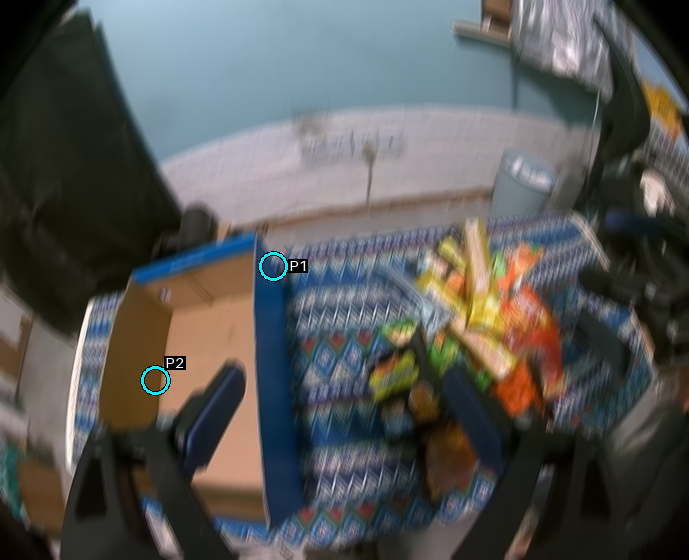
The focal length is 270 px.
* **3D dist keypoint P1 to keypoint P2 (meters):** 0.255
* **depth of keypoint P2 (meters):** 0.306
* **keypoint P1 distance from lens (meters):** 0.340
